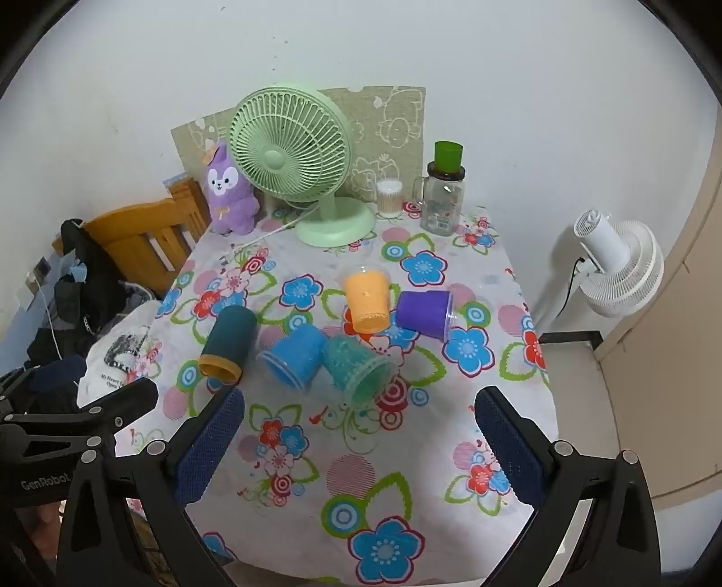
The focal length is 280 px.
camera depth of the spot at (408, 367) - 37.8 cm
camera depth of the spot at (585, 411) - 93.7 cm
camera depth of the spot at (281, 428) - 33.6 cm
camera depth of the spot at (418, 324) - 37.9 cm
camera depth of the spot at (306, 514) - 26.3 cm
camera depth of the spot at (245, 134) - 33.6 cm
